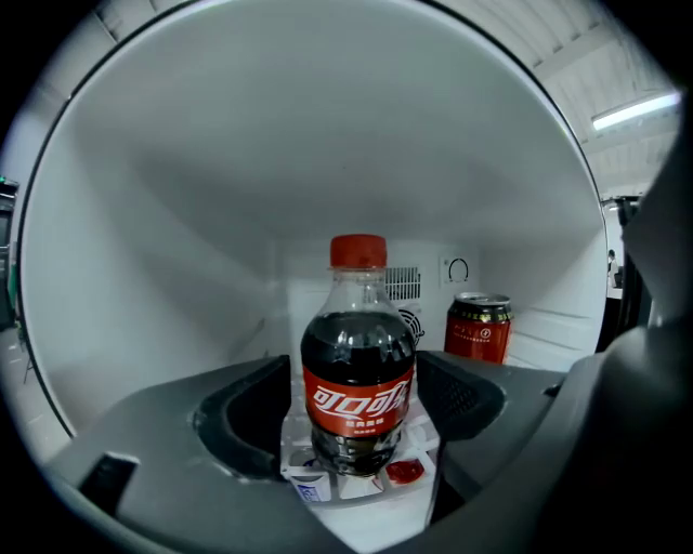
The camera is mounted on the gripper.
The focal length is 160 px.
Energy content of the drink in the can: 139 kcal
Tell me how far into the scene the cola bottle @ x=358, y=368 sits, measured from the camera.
0.084m
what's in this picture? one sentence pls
A wrist or gripper camera view of two grey jaws around a dark soda bottle inside a white fridge-like compartment, with a red and black can behind to the right.
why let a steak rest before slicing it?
Resting lets the juices settle so less runs out when you cut it.
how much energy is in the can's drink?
139 kcal
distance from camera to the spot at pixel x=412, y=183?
0.080m
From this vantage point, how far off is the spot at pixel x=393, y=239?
0.213m
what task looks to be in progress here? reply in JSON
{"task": "grasping or placing a bottle", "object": "soda bottle", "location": "white fridge-like compartment"}
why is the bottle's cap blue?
It isn't blue, the bottle's cap is red.
